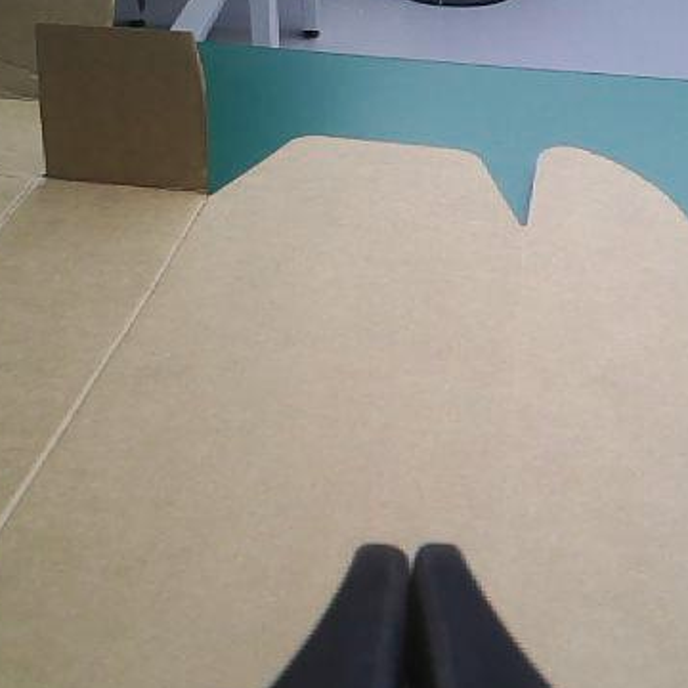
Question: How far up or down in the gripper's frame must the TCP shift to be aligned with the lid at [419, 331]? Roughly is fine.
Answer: Down: 3 inches

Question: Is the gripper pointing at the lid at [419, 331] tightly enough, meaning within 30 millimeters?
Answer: No

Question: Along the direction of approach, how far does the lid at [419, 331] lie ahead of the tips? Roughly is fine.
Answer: 13 inches

